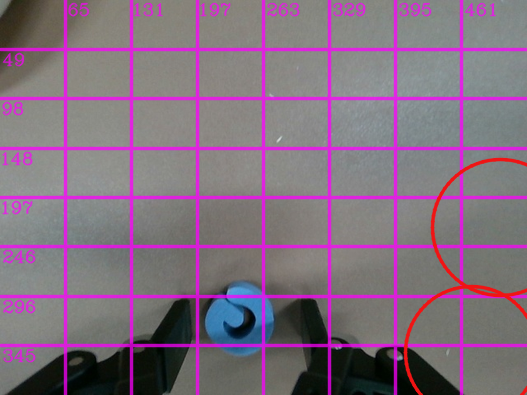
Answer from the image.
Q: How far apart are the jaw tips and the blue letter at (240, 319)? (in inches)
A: 0.7 in.
